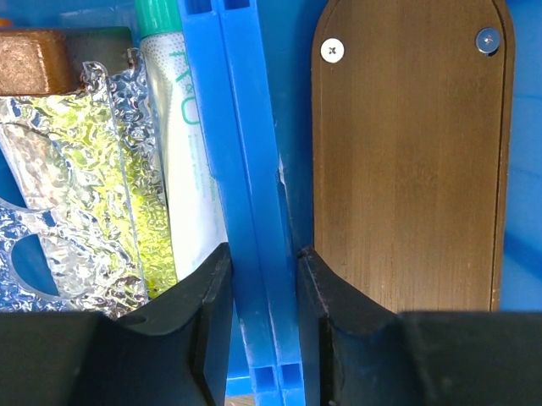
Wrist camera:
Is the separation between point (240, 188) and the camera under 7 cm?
no

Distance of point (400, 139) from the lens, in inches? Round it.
7 in

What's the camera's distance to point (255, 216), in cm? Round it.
12 cm

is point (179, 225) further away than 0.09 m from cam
yes

